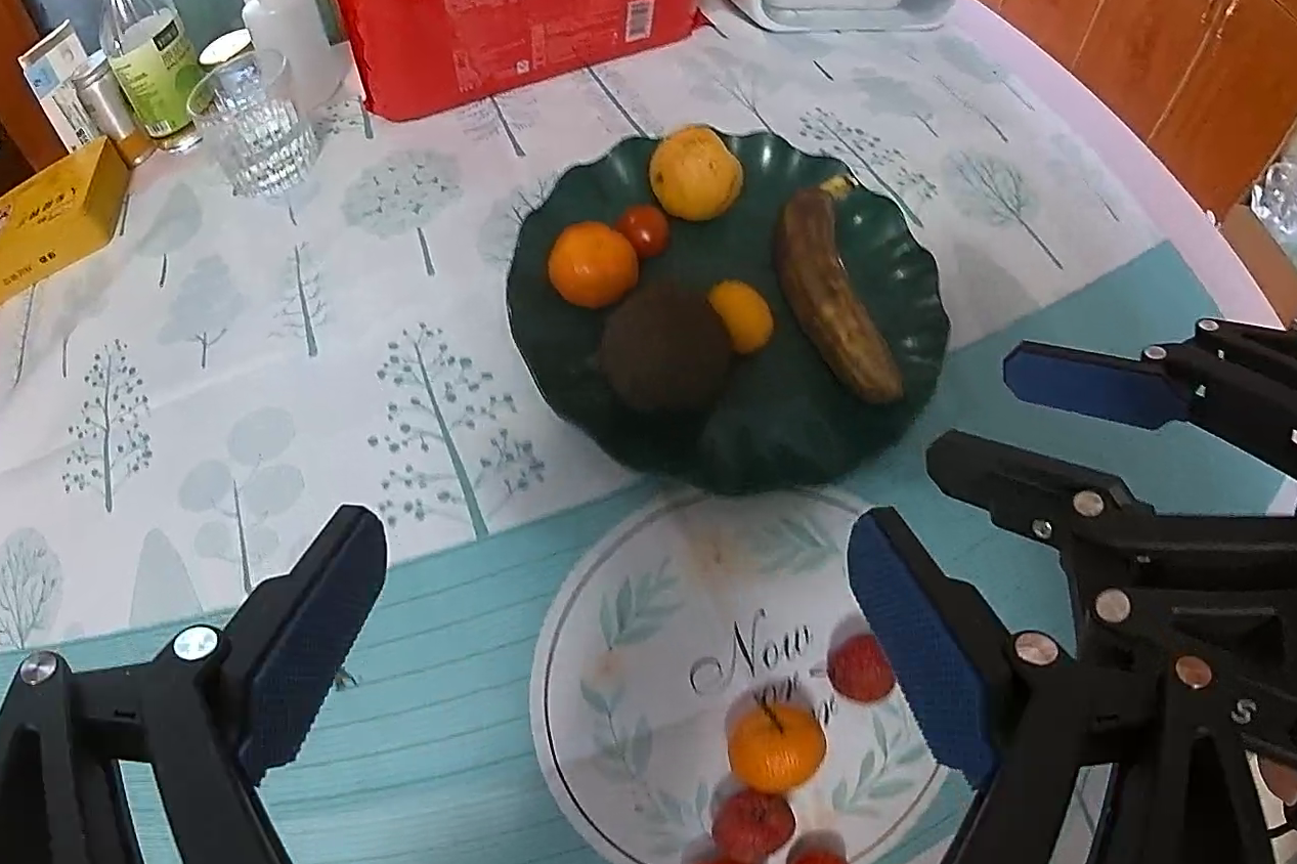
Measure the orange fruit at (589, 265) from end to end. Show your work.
True size ≈ 4.7 cm
Opposite edges: (548, 265), (638, 265)
Size in pixels = 638 − 548 = 90 px
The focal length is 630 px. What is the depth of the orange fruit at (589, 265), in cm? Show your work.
Distance = focal length × true size ÷ size in pixels = 630 × 4.7 ÷ 90 = 32.9 cm
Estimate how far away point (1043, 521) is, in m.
0.112
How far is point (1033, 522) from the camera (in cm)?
11.5
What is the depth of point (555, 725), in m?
0.237
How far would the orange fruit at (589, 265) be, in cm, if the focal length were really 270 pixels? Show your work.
Distance = focal length × true size ÷ size in pixels = 270 × 4.7 ÷ 90 = 14.1 cm
